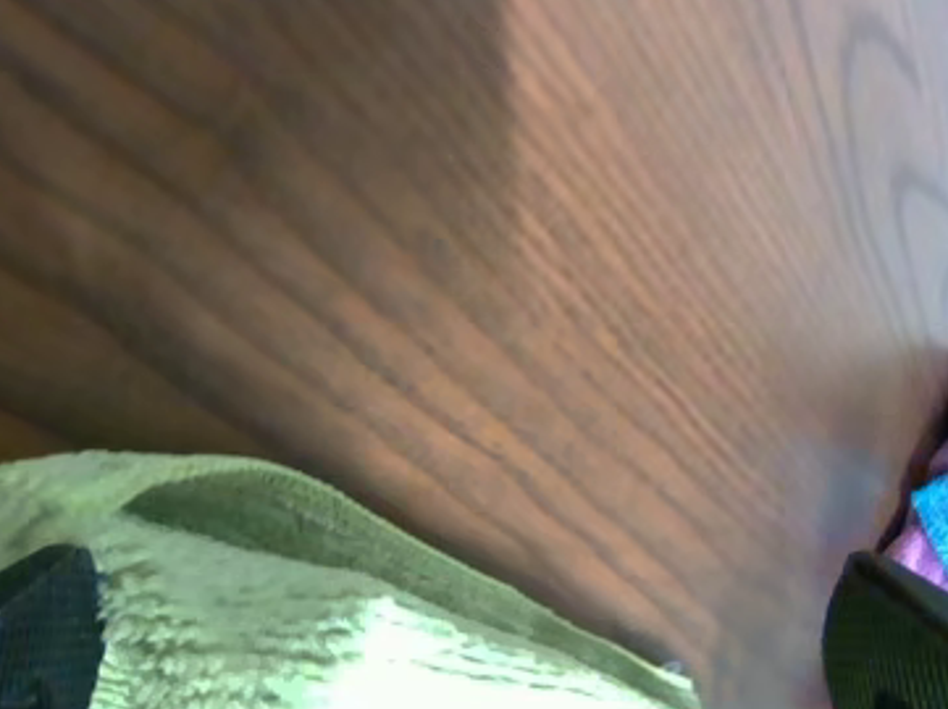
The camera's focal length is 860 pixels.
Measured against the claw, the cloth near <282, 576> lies left.
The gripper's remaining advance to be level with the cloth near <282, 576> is 2.8 centimetres.
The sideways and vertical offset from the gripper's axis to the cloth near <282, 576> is 2.6 centimetres to the left and 2.5 centimetres down.
